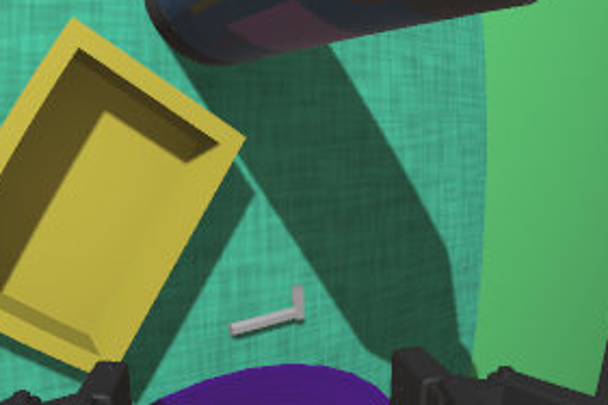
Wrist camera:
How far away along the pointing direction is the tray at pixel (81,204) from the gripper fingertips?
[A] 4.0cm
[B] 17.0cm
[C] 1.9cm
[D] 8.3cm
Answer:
[A] 4.0cm
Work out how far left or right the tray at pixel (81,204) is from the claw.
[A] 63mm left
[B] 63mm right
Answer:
[A] 63mm left
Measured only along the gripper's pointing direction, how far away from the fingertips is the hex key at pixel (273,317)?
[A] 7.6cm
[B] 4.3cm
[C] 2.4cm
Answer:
[A] 7.6cm
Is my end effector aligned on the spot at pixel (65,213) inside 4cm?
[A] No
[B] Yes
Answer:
[A] No
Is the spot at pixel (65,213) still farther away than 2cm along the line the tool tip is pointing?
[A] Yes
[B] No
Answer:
[A] Yes
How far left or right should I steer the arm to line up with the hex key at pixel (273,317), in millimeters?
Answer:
10mm right
